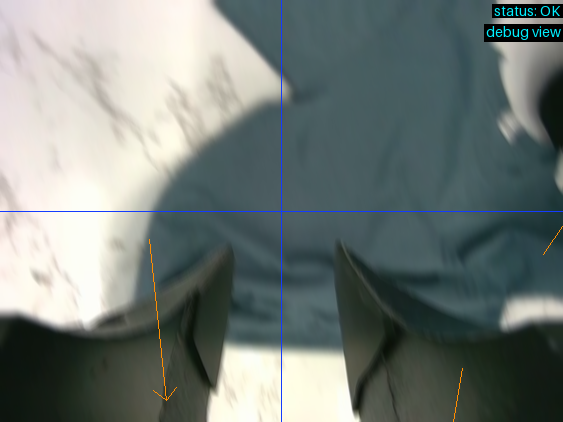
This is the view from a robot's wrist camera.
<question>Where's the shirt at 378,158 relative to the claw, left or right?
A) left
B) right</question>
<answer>B</answer>
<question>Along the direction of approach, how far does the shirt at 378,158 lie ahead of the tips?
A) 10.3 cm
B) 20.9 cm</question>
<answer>B</answer>
